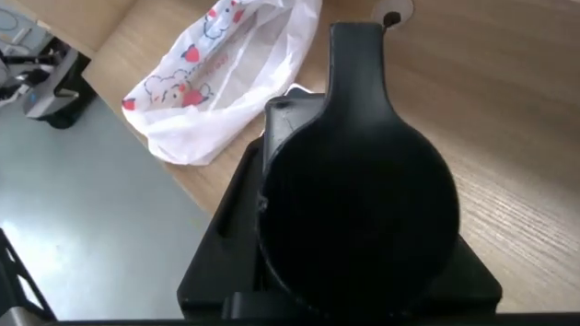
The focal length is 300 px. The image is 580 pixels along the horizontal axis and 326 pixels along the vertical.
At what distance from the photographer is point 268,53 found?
1.595 ft

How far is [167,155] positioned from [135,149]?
4.558 feet

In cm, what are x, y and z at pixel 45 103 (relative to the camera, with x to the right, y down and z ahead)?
(-141.8, -34.5, 173.5)

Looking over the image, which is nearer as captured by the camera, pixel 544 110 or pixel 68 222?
pixel 544 110

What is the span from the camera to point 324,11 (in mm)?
476

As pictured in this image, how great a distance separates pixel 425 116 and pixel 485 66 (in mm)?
88

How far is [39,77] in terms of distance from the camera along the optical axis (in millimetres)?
1804

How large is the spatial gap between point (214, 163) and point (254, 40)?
0.719ft

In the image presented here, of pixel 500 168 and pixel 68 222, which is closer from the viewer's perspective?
pixel 500 168

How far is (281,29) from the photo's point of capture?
488 mm

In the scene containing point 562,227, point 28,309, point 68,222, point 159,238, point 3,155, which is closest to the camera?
point 562,227

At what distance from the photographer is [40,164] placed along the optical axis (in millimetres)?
1990

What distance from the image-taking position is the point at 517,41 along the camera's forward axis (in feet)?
1.129

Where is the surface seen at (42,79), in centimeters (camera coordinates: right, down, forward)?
(-150.0, -50.6, 181.4)

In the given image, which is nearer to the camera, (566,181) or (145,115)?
(566,181)

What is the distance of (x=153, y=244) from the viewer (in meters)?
1.417

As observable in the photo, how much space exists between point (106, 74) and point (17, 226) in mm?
1852

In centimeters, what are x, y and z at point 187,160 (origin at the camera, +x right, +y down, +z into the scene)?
(-15.3, -0.4, 45.0)

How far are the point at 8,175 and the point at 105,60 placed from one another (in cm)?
211.2

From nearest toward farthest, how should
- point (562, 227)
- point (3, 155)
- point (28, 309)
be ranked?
point (562, 227)
point (28, 309)
point (3, 155)

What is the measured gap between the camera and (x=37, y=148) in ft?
6.807

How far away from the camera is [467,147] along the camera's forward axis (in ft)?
1.086

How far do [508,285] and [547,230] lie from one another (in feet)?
0.208
